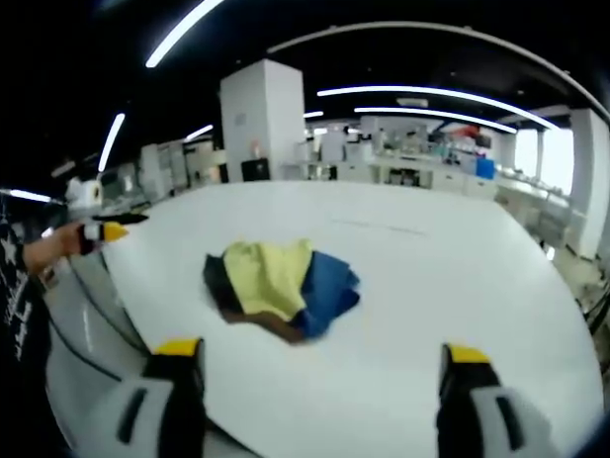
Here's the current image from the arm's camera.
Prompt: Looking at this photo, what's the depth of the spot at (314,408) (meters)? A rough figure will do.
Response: Approximately 0.16 m.

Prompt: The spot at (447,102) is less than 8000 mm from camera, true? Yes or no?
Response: Yes.

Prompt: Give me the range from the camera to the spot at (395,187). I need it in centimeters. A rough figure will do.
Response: Approximately 103 cm.

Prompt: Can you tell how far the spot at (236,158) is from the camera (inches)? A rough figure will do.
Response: Approximately 121 in.

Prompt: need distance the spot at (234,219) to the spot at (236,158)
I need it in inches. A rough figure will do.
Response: Approximately 106 in.

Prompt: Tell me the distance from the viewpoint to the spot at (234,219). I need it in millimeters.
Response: Approximately 757 mm.

